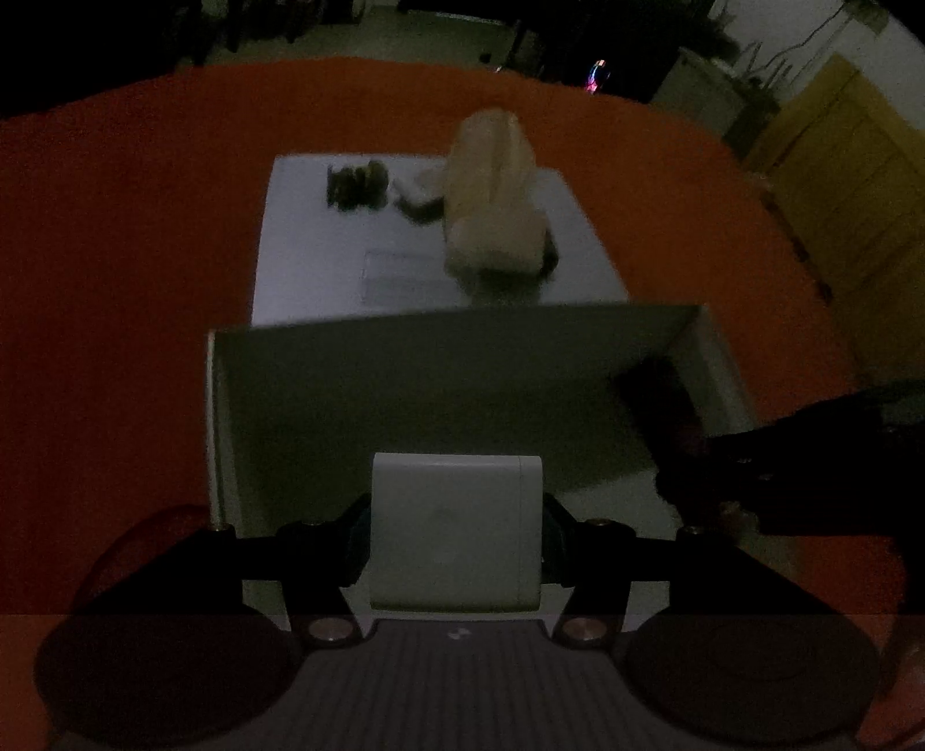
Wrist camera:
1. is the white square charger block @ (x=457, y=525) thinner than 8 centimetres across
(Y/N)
Y
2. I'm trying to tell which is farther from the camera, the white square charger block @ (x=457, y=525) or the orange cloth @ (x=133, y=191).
The orange cloth
